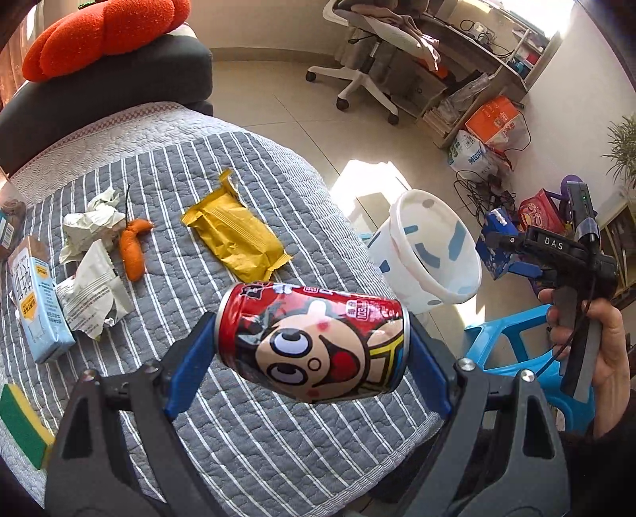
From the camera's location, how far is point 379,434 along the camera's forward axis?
0.659 ft

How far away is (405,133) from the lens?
1145 millimetres

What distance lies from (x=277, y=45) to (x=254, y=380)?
5.583 feet

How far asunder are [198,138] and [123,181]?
5.03 inches

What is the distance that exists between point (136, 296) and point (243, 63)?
56.51 inches

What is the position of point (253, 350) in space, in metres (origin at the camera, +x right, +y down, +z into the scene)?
(-0.021, 0.040, 0.090)

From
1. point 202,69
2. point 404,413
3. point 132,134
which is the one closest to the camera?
point 404,413

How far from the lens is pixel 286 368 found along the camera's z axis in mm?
88

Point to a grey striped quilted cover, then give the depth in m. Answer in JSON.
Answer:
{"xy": [278, 430], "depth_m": 0.181}

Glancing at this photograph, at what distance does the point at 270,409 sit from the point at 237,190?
25.0cm

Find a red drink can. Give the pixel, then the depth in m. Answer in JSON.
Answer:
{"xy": [314, 342], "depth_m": 0.089}

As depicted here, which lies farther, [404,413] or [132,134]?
[132,134]

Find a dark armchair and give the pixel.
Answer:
(119, 80)

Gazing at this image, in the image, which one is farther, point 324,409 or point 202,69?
point 202,69

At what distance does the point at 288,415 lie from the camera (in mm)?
191

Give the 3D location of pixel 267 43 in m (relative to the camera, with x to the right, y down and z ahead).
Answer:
(-0.242, -1.271, 1.085)

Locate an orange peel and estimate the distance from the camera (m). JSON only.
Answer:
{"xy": [133, 249], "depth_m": 0.201}

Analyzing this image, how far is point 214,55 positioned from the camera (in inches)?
39.22

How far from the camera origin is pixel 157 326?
0.638 feet

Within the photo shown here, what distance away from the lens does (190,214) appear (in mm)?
246

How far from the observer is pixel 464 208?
0.973 m

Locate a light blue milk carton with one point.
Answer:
[36,302]

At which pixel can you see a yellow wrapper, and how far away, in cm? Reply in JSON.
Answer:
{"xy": [235, 235], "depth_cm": 24.7}
